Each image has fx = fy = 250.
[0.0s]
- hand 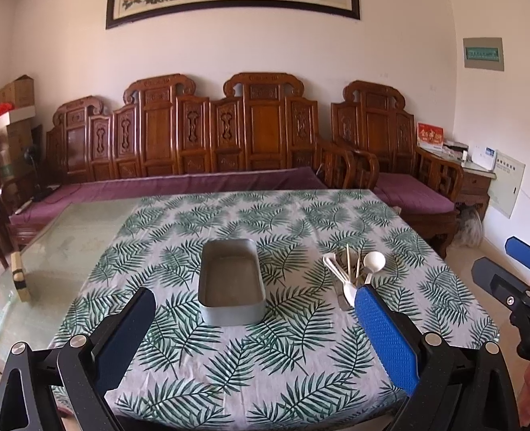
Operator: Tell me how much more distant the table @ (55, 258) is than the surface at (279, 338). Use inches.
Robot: 5.6 in.
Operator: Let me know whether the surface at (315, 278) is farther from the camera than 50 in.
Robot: Nope.
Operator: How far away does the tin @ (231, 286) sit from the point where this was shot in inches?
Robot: 19.9 in.
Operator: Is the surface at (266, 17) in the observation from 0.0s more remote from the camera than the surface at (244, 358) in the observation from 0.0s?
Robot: Yep.
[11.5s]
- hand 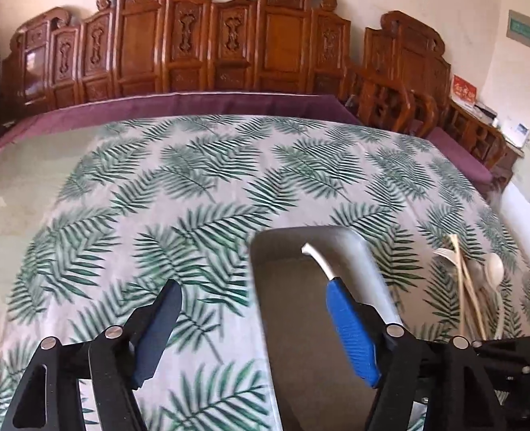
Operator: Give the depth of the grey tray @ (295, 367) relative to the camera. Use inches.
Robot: 7.5 in.
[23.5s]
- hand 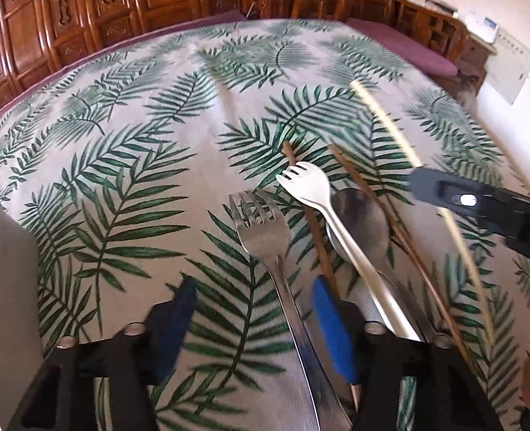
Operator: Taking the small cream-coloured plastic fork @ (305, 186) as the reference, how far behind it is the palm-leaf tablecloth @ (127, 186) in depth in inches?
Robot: 0.9 in.
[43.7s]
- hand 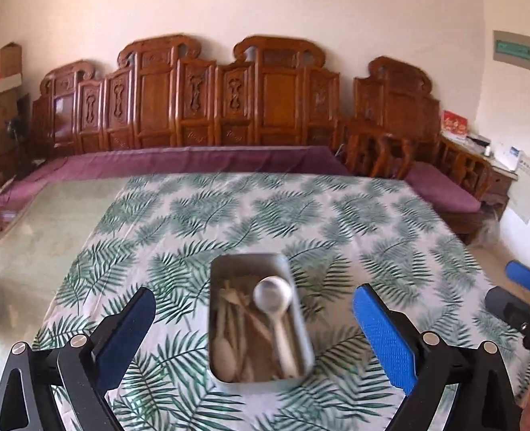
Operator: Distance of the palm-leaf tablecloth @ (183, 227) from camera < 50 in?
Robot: Yep.
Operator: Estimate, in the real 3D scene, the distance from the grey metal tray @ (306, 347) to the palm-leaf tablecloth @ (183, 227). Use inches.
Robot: 14.5 in.
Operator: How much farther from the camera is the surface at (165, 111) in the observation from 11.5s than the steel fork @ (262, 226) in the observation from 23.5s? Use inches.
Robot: 27.7 in.
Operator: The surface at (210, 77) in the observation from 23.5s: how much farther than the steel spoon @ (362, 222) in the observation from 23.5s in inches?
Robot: 4.3 in.
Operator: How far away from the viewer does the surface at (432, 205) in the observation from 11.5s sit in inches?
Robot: 15.8 in.
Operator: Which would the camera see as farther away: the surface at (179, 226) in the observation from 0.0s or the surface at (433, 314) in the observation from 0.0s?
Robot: The surface at (179, 226) in the observation from 0.0s.
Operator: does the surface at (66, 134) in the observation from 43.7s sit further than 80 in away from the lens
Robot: Nope.
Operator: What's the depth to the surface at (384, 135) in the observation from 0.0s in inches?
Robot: 61.8 in.
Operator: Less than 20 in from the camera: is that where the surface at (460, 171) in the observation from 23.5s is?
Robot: Yep.
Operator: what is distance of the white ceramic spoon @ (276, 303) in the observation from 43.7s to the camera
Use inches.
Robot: 14.0 in.
